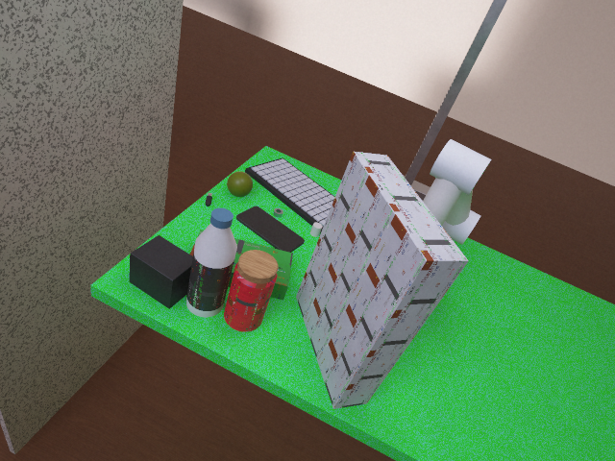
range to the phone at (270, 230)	86.8 centimetres
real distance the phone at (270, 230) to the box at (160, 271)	28.6 centimetres
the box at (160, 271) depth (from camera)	62.8 centimetres
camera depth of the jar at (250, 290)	60.1 centimetres
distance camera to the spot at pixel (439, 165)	58.6 centimetres
